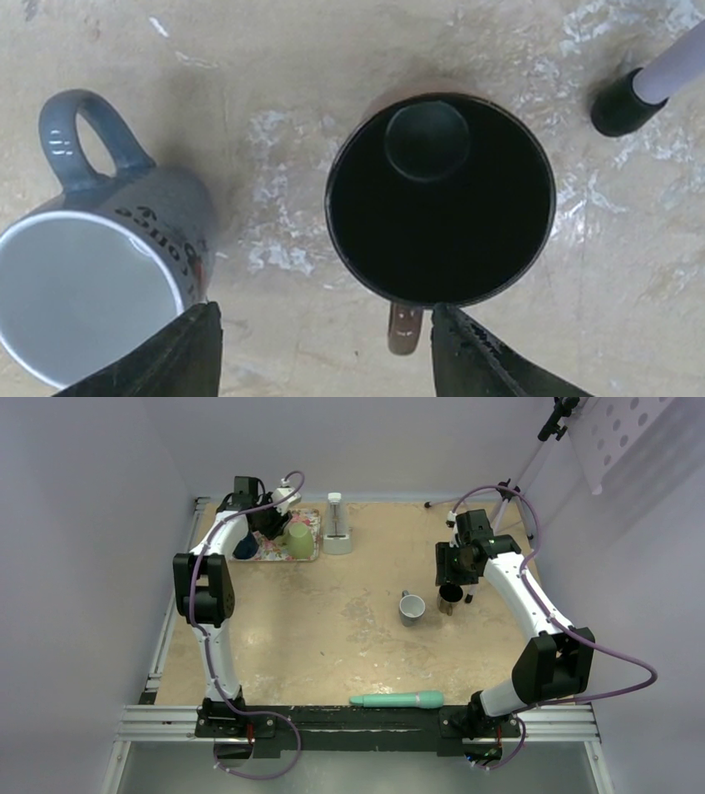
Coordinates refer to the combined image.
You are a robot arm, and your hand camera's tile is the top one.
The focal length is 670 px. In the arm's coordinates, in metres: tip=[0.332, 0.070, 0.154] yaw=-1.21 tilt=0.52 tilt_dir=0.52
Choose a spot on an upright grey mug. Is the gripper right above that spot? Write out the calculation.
Upright grey mug: pixel (89, 273)
Going straight down, the gripper lands at: (340, 267)
Offset right in the image ~ -0.081 m
Offset up in the image ~ -0.006 m
Image right, in the arm's axes = (cos(yaw), sin(yaw)) = (cos(-1.21), sin(-1.21)) = (0.353, -0.936)
Image up, in the arm's axes = (-sin(yaw), cos(yaw)) = (0.936, 0.353)
Move = offset right * image right + offset up * image up = -0.081 * (0.353, -0.936) + (-0.006) * (0.936, 0.353) = (-0.034, 0.074) m
Target = tip + move = (0.332, 0.070) + (-0.034, 0.074) = (0.298, 0.144) m
Distance to move = sqrt((-0.034)**2 + 0.074**2) = 0.081 m
Lined up (within 0.02 m)? 0.081 >= 0.02, so no
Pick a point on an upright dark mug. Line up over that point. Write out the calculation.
Upright dark mug: pixel (438, 199)
Going straight down, the gripper lands at: (340, 267)
Offset right in the image ~ 0.034 m
Offset up in the image ~ 0.003 m
Image right, in the arm's axes = (cos(yaw), sin(yaw)) = (cos(-1.21), sin(-1.21)) = (0.353, -0.936)
Image up, in the arm's axes = (-sin(yaw), cos(yaw)) = (0.936, 0.353)
Move = offset right * image right + offset up * image up = 0.034 * (0.353, -0.936) + 0.003 * (0.936, 0.353) = (0.015, -0.031) m
Target = tip + move = (0.332, 0.070) + (0.015, -0.031) = (0.347, 0.039) m
Distance to move = sqrt(0.015**2 + (-0.031)**2) = 0.034 m
Lined up already (within 0.02 m)? 0.034 >= 0.02, so no
